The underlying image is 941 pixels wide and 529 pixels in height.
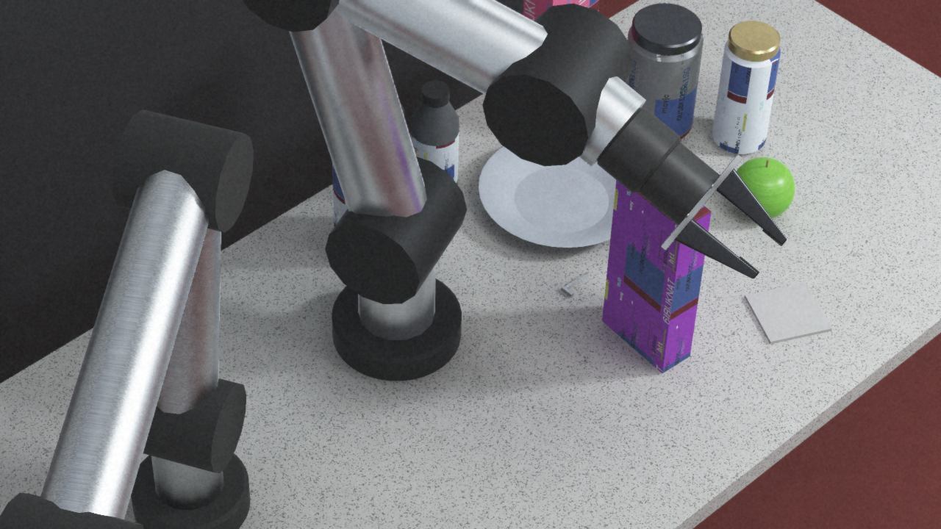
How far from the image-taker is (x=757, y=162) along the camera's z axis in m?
2.318

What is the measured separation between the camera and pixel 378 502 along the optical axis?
205.6 cm

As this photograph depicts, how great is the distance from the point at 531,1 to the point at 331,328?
1.478ft

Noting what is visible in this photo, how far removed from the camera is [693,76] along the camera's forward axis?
7.763 ft

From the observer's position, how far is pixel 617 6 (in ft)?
11.940

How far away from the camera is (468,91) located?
10.002 ft

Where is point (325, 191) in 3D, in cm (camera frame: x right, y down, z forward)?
(-16.2, -8.2, 236.0)

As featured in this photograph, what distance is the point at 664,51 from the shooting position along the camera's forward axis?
7.630 feet

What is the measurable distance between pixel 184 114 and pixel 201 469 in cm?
77.4

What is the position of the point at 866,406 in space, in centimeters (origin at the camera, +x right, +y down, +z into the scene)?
(56.4, 20.3, 301.7)

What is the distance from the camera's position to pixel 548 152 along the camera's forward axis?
1905 millimetres

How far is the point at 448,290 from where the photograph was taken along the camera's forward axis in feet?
7.249

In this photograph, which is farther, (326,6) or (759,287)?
(759,287)

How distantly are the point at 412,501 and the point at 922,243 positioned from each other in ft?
2.179

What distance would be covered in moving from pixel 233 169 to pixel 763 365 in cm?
67.7

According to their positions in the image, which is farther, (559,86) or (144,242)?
(559,86)

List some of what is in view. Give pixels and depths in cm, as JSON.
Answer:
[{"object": "bottle", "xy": [437, 128], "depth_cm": 227.7}, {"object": "jar", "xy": [667, 62], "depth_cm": 233.3}]

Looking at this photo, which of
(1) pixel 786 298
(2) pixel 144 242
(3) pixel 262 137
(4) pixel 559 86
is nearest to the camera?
(2) pixel 144 242
